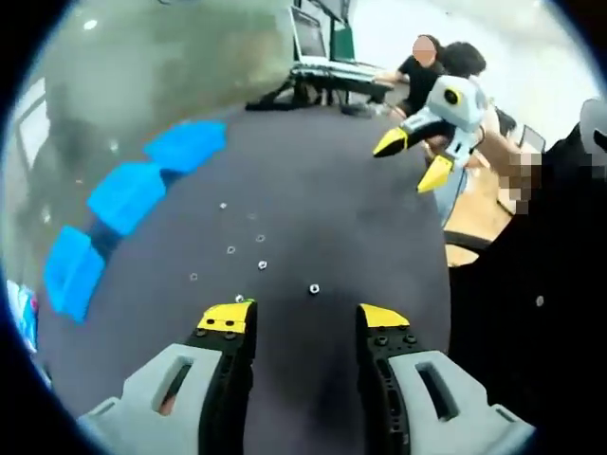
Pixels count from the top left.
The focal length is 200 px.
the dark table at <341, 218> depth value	23.7 centimetres
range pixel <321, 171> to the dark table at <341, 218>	10.5 centimetres
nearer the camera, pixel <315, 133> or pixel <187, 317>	pixel <187, 317>
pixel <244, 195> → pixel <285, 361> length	21.2 centimetres
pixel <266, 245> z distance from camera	20.9 centimetres
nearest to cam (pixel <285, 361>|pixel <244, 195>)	pixel <285, 361>
